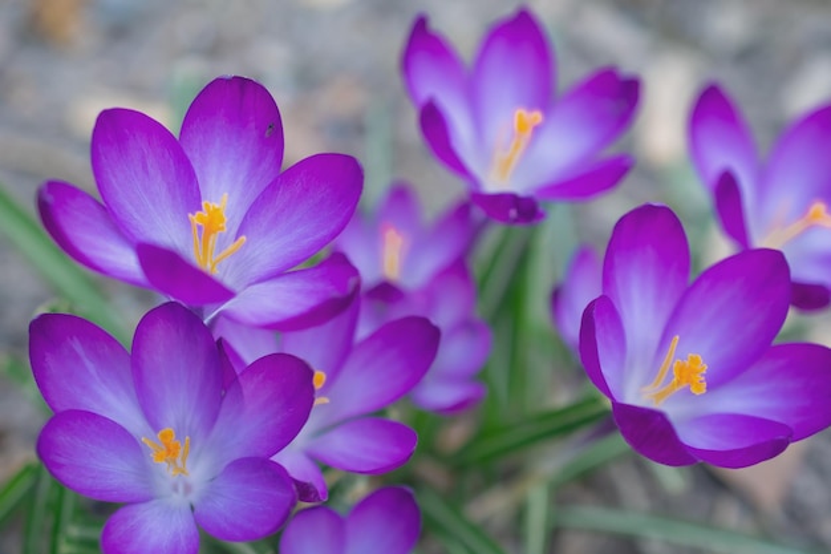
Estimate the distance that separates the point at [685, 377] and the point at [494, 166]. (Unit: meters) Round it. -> 0.08 meters.
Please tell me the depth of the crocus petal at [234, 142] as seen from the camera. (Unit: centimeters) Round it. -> 29 centimeters.
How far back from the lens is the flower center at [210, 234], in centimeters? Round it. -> 29 centimeters.
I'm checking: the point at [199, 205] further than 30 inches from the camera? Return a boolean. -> False
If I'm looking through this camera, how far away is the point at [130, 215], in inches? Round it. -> 11 inches.
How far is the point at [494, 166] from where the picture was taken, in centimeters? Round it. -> 37 centimeters.
